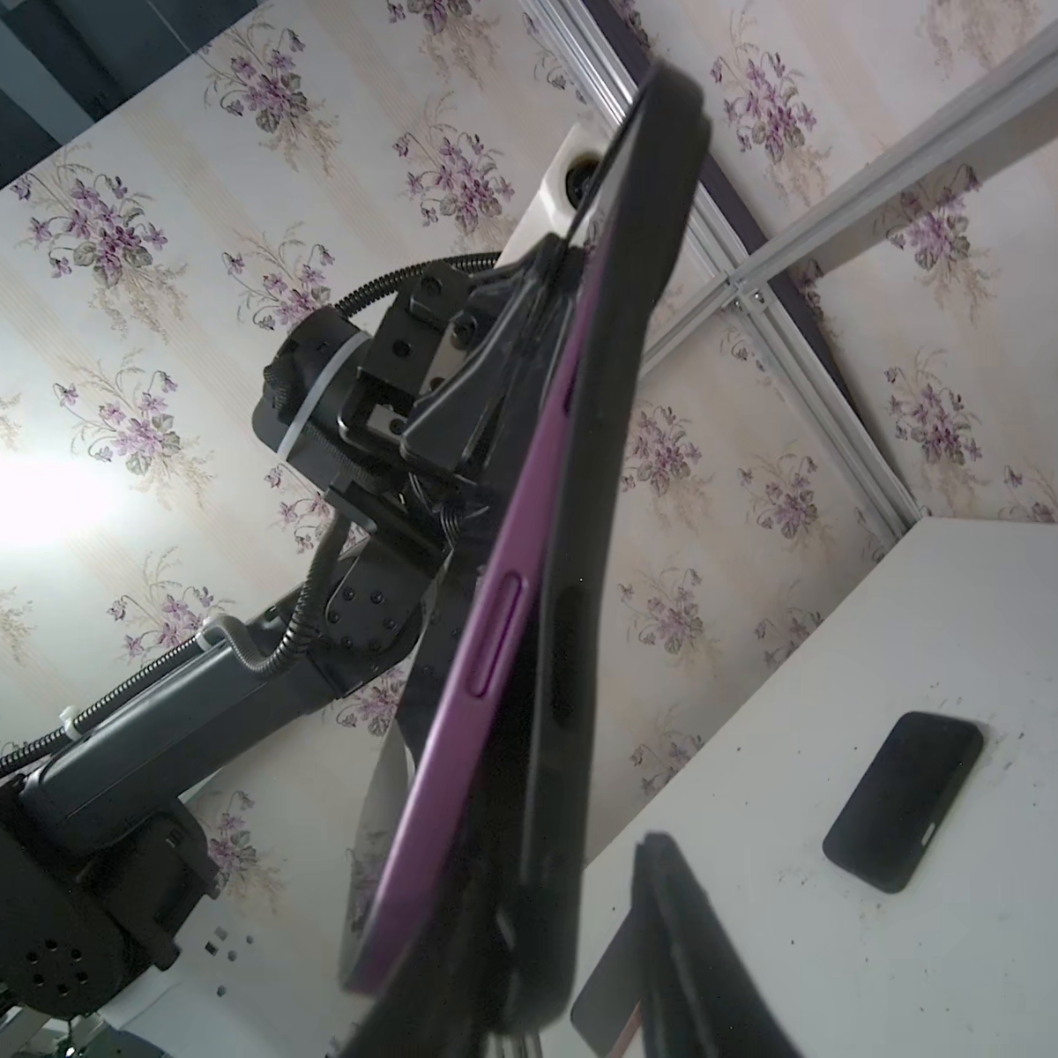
Would the purple phone located at (479, 674) have to shift right in the image to move horizontally toward the black phone located at (884, 828)?
[1] no
[2] yes

2

In a horizontally flipped copy of this photo, which side of the black phone located at (884, 828) would the purple phone located at (479, 674) be on: left or right?
[1] right
[2] left

1

